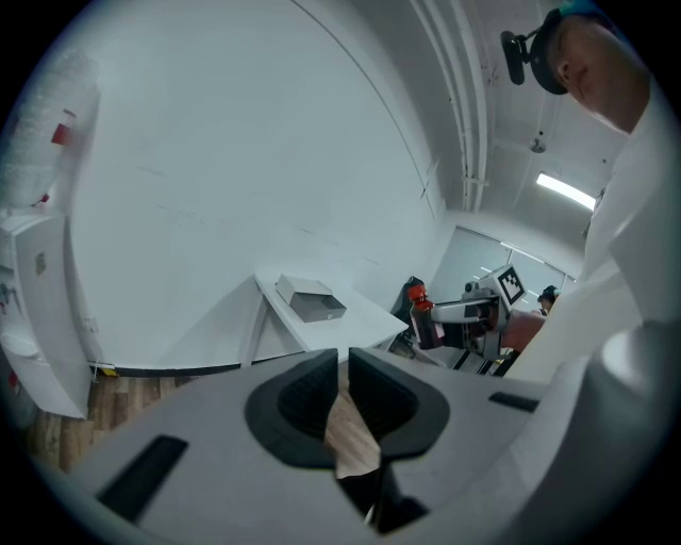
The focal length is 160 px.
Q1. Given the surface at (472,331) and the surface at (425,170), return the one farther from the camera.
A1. surface at (425,170)

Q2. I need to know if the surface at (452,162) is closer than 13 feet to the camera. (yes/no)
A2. Yes

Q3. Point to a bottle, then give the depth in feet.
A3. (419,316), 0.8 feet

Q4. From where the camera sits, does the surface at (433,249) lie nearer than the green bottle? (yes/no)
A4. No green bottle visible

